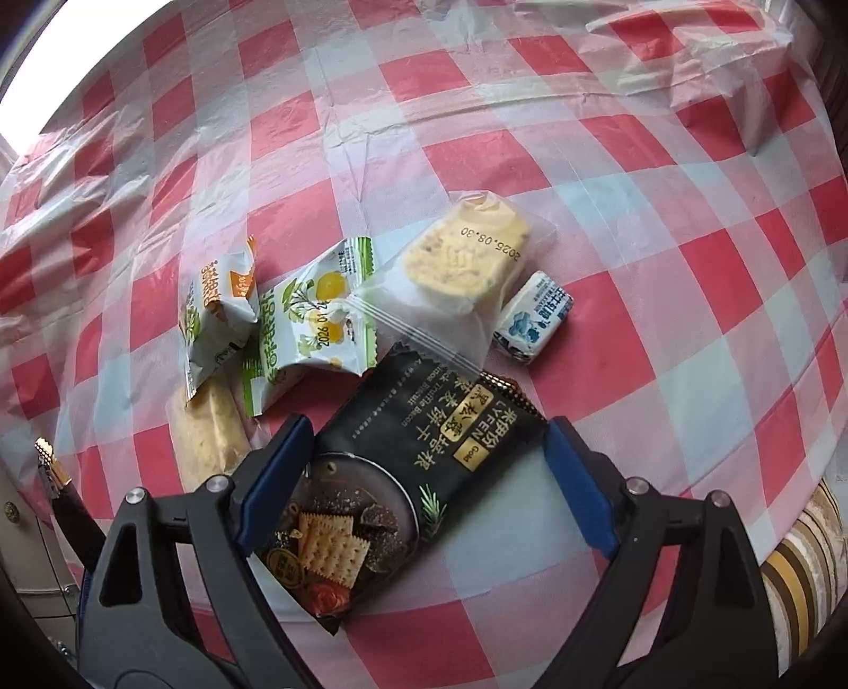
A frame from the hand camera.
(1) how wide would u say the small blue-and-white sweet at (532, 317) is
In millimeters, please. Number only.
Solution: 21
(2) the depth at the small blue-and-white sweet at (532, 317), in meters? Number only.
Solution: 0.117
